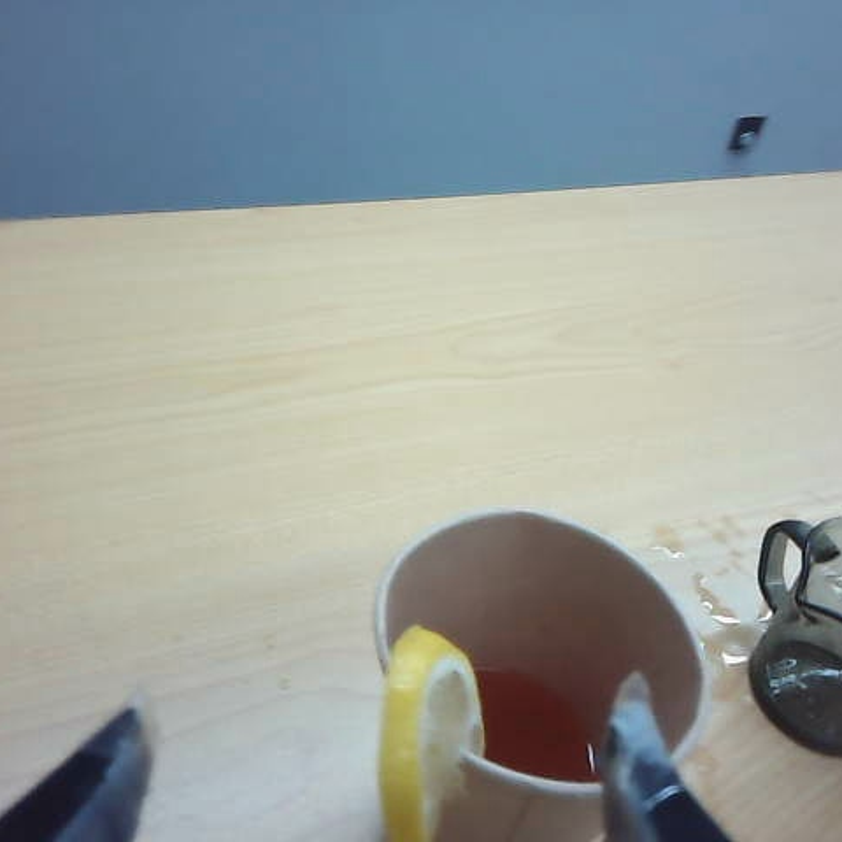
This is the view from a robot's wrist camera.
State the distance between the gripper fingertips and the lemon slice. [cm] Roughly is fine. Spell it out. six centimetres
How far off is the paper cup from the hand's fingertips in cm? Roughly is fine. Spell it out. thirteen centimetres
